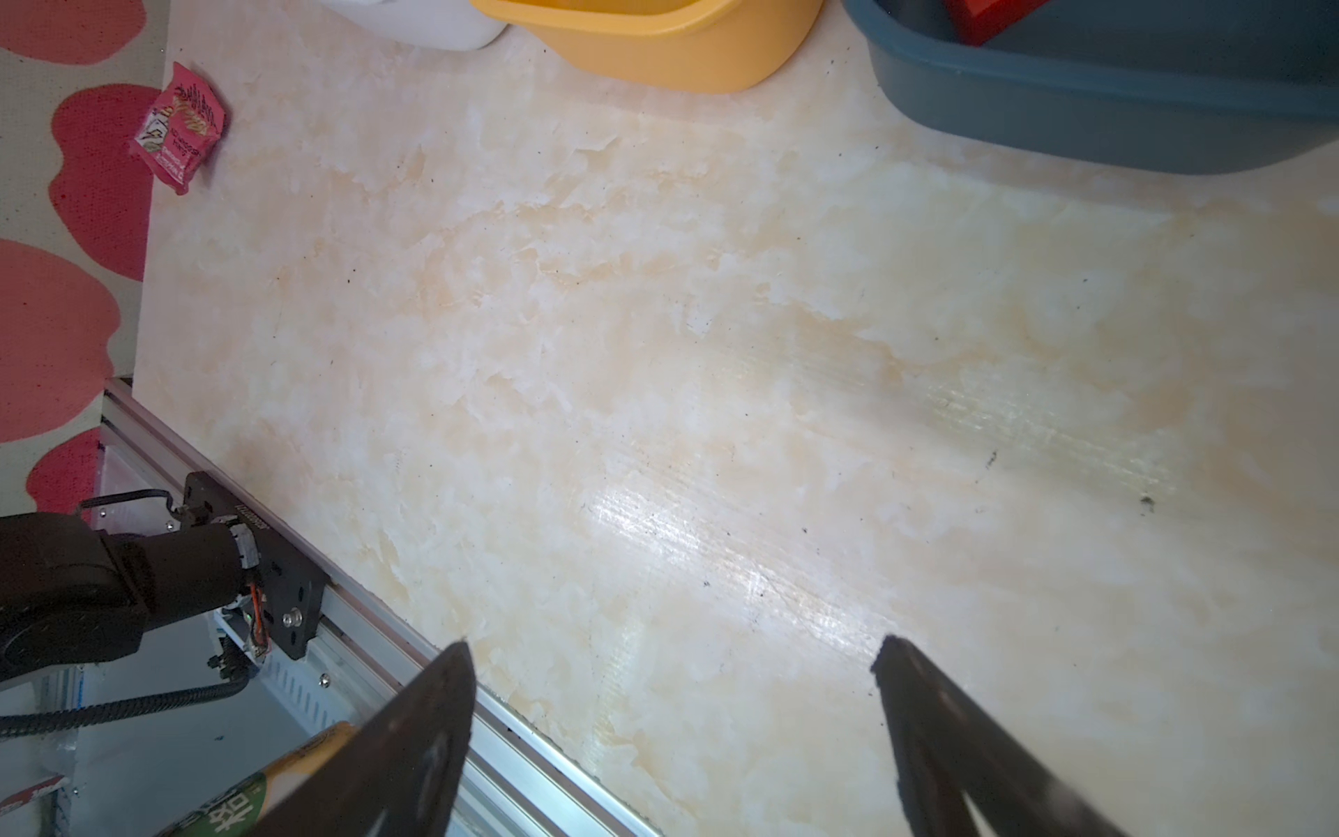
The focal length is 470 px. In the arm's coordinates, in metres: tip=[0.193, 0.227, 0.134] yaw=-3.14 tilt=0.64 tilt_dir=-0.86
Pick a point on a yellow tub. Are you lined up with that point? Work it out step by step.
Yellow tub: pixel (681, 44)
Where the gripper would land if lowered straight down: (793, 523)
Error right in the picture ~ -0.029 m
Error up in the picture ~ 0.169 m
Picture right, in the arm's axes = (cos(yaw), sin(yaw)) = (cos(-3.14), sin(-3.14)) = (-1.000, -0.002)
Picture up, in the arm's axes = (-sin(yaw), cos(yaw)) = (0.002, -1.000)
Move = error right * picture right + error up * picture up = -0.029 * (-1.000, -0.002) + 0.169 * (0.002, -1.000) = (0.029, -0.169) m
New position = tip + move = (0.193, 0.227) + (0.029, -0.169) = (0.222, 0.058) m
Distance to move = sqrt(0.029**2 + (-0.169)**2) = 0.171 m
Lined up (within 0.02 m)? 0.171 >= 0.02, so no
